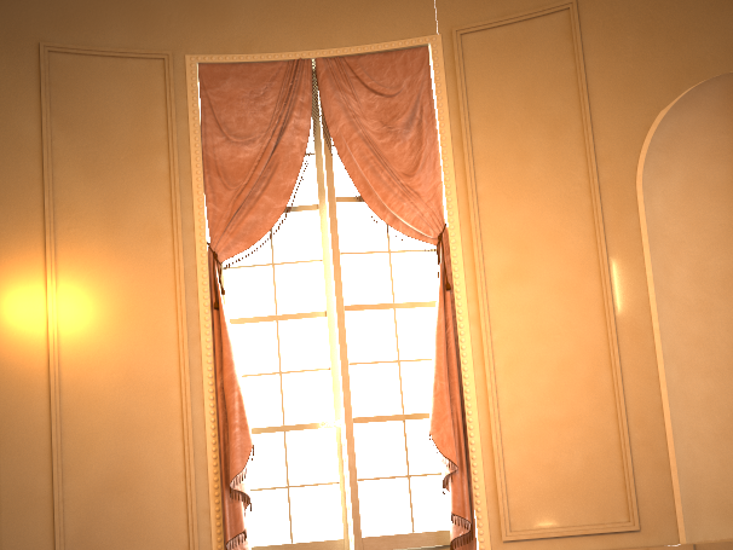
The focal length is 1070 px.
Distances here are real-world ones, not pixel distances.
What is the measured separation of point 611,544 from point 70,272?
308cm

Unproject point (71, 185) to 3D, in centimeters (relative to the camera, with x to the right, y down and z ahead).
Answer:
(-155, -46, 574)

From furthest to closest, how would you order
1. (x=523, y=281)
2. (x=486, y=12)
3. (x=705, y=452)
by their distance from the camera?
(x=486, y=12) → (x=523, y=281) → (x=705, y=452)

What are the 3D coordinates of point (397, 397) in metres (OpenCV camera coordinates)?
(0.17, 0.67, 5.81)

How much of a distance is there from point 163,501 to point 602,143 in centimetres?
293

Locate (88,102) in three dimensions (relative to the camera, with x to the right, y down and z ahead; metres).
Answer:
(-1.49, -0.92, 5.89)

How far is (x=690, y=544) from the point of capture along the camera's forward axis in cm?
498

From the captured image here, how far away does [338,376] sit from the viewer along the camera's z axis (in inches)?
232

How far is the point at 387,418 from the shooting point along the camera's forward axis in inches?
227

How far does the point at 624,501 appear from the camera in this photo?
5207mm

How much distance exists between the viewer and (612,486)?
17.2 ft

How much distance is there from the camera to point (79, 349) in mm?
5533

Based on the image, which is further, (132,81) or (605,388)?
(132,81)

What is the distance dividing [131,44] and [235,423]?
219 cm

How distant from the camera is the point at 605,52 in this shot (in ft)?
18.7

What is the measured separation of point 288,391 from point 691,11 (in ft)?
9.47

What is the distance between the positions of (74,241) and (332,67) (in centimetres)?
173

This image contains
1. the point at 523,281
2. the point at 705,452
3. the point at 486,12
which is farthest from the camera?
the point at 486,12

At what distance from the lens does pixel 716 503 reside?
5.24 m

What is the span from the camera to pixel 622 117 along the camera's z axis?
220 inches

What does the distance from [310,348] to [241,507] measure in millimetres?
985

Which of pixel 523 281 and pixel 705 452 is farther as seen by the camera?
pixel 523 281
